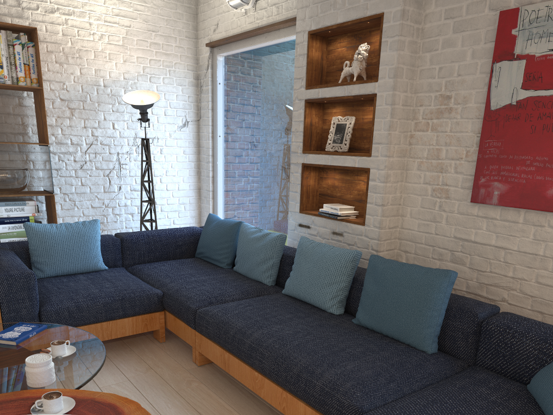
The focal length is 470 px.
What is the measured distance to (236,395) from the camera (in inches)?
101

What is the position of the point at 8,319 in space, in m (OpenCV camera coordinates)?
(-1.55, 0.64, 2.67)

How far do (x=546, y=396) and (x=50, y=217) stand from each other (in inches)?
159

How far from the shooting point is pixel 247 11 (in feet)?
14.6

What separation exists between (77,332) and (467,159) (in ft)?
7.67

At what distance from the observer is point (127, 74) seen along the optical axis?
479cm

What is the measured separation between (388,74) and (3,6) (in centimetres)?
317

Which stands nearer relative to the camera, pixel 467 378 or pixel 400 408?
pixel 400 408

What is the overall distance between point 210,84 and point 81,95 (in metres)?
1.23

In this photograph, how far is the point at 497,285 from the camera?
2614 millimetres

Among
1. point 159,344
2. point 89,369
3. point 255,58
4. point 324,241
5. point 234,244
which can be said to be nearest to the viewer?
point 89,369

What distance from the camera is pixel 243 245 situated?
3625mm

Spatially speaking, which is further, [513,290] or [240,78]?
[240,78]

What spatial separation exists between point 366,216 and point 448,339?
3.51ft

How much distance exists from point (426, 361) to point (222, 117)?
355 centimetres

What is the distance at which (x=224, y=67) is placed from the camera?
500 centimetres

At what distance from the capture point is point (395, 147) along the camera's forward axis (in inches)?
120

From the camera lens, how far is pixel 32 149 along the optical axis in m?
4.34

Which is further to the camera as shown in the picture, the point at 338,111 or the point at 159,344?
the point at 338,111

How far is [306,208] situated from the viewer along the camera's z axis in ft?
12.2

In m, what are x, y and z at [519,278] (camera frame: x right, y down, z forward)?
(1.31, 0.38, 2.52)

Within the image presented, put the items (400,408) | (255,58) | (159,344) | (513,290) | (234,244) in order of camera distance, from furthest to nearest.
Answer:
1. (255,58)
2. (234,244)
3. (159,344)
4. (513,290)
5. (400,408)

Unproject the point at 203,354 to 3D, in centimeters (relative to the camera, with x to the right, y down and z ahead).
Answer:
(-46, 91, 286)
